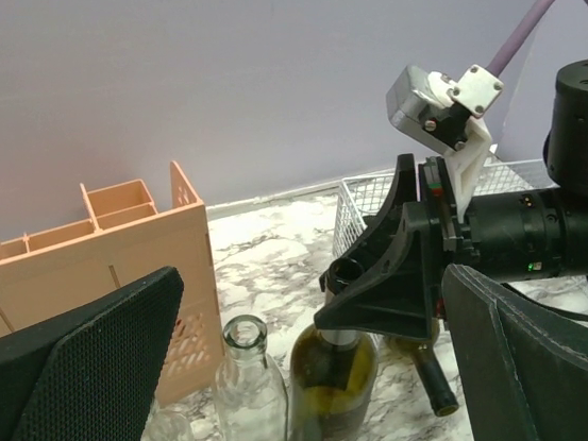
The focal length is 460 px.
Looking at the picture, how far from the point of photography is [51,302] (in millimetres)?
376

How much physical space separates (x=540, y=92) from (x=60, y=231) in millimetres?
874

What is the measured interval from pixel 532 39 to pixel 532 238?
774mm

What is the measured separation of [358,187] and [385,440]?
46.4cm

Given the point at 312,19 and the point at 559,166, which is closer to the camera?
the point at 559,166

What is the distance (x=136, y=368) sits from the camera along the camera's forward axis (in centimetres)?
11.8

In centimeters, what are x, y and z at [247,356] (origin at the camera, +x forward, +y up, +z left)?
(31.0, -9.0, 3.0)

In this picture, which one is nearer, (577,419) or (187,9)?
(577,419)

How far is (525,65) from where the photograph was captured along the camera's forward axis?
0.885 m

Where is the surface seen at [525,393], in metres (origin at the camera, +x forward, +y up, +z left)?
(0.088, -0.035, -0.046)

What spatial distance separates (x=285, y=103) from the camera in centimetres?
74.0

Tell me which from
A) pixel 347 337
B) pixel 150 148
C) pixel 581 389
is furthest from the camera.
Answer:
pixel 150 148

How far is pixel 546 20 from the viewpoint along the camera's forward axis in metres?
0.817

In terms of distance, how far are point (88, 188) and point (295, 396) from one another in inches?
18.87

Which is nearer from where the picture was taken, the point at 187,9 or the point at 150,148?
the point at 187,9

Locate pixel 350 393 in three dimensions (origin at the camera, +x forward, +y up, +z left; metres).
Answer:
(0.377, -0.143, -0.047)

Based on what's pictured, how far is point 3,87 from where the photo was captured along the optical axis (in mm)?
585

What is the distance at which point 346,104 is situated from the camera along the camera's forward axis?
0.784 meters

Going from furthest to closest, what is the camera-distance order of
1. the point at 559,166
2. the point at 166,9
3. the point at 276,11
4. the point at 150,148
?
the point at 150,148, the point at 276,11, the point at 166,9, the point at 559,166

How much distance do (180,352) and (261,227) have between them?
312 mm

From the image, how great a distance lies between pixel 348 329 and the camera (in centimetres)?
31.5

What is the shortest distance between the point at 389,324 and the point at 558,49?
30.35 inches

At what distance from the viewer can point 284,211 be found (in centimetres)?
80.7
